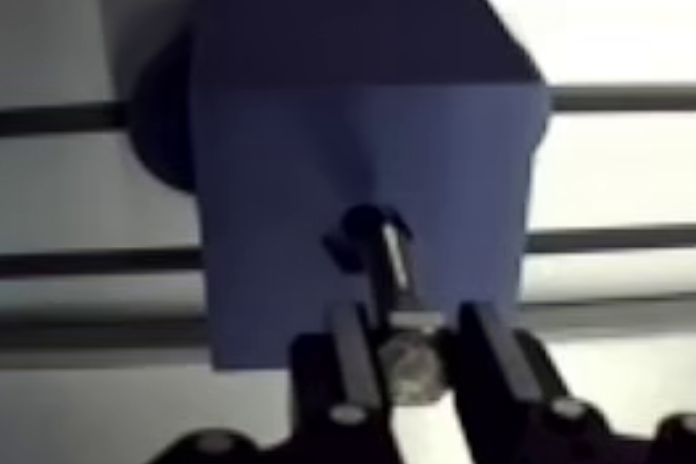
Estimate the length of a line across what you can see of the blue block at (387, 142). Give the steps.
Actual size ≈ 8.1 cm
Edge pixels: (188, 192), (549, 102)
Size in the image = √((549 - 188)² + (192 - 102)²) = 372 px
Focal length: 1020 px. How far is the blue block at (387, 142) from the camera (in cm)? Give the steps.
Distance = focal length · actual size / size in the image = 1020 · 8.1 / 372 = 22.2 cm
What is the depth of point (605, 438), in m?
0.130
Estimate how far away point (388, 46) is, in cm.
22.6
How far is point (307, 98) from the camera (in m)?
0.209
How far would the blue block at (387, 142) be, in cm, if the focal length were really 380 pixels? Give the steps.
Distance = focal length · actual size / size in the image = 380 · 8.1 / 372 = 8.3 cm
